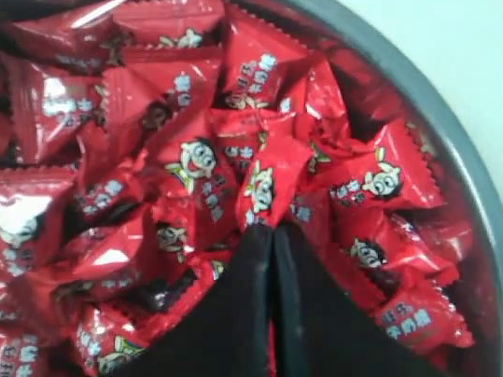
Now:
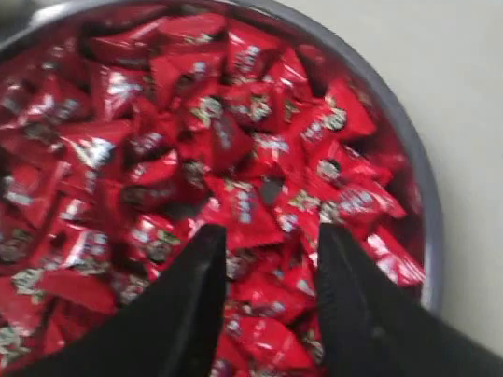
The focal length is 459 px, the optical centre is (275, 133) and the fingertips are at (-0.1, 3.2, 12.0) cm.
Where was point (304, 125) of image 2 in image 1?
[337, 182]
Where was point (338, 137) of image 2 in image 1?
[384, 207]
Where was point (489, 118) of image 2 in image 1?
out of view
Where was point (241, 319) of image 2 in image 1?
out of view
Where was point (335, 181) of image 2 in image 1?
[374, 271]
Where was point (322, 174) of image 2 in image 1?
[355, 258]
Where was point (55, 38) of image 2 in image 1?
out of view
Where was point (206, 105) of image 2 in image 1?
[190, 156]
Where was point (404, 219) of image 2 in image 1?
[470, 346]
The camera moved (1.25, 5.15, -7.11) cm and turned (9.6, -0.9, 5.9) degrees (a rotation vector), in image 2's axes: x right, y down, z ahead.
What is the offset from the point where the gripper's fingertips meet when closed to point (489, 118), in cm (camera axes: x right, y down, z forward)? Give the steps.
In image 1: out of view, so can't triangulate
Depth by eye ~ 25.4 cm
Right of the camera = (x - centre x) * depth / focal length = (489 - 275) * 25.4 / 459 = 11.8 cm
Down from the camera = (y - centre y) * depth / focal length = (118 - 133) * 25.4 / 459 = -0.8 cm
From the fingertips = (right, down, depth) - fingertips = (11.8, -0.8, 25.4) - (-0.1, 3.2, 12.0) = (11.9, -4.0, 13.4) cm
Between the fingers? no
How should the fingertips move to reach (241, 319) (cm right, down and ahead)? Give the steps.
In image 1: out of view, so can't triangulate
Depth by eye ~ 19.0 cm
Right of the camera = (x - centre x) * depth / focal length = (241 - 275) * 19.0 / 459 = -1.4 cm
Down from the camera = (y - centre y) * depth / focal length = (319 - 133) * 19.0 / 459 = 7.7 cm
From the fingertips = (right, down, depth) - fingertips = (-1.4, 7.7, 19.0) - (-0.1, 3.2, 12.0) = (-1.3, 4.5, 7.0) cm
Between the fingers? no
